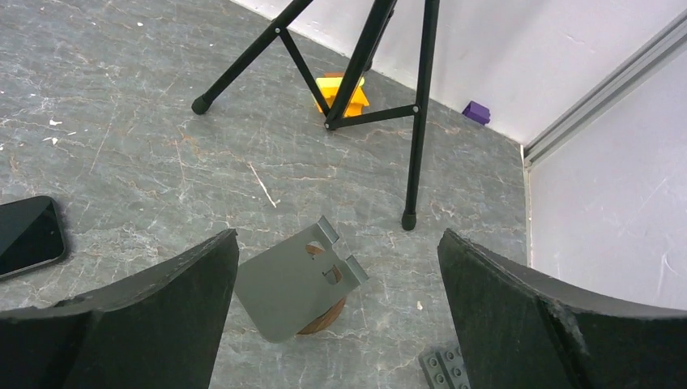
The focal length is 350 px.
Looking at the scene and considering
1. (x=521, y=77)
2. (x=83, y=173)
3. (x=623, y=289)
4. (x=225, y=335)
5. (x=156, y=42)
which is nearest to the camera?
(x=225, y=335)

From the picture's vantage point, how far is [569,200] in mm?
526

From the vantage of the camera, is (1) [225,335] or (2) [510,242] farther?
(2) [510,242]

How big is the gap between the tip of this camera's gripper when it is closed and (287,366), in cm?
23.0

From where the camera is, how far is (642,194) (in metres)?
0.415

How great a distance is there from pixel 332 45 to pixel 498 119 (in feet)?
1.079

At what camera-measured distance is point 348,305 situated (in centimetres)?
37.4

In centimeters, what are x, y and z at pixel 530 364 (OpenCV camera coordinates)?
(4.2, 3.8, 7.8)

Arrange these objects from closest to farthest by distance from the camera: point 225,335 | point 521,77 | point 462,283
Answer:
1. point 462,283
2. point 225,335
3. point 521,77

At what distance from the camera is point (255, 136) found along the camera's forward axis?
45.3cm

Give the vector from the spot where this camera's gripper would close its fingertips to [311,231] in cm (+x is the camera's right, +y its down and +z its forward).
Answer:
(-2.6, 1.5, 16.5)

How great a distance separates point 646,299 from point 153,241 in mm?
505

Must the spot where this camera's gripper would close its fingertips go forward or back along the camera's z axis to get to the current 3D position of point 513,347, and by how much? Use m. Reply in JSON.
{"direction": "back", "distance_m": 0.064}

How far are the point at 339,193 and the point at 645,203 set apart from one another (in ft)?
1.191

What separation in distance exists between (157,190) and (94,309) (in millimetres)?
345

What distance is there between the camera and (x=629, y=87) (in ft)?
1.662

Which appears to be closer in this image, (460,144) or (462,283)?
(462,283)

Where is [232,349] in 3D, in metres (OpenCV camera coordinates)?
(-0.100, 0.140, 0.318)

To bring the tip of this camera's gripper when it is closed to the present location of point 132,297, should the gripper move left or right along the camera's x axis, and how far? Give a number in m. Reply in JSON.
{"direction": "left", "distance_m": 0.045}

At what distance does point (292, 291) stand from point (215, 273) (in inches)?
6.55

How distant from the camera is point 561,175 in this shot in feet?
1.855

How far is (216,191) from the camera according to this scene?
396 mm

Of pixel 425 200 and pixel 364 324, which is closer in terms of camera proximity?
pixel 364 324

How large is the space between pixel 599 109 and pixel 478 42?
0.713 feet

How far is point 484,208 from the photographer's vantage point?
1.694 feet

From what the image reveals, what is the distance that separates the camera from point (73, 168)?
0.358 metres

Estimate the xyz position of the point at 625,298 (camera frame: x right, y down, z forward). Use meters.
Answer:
(0.310, 0.113, 0.380)
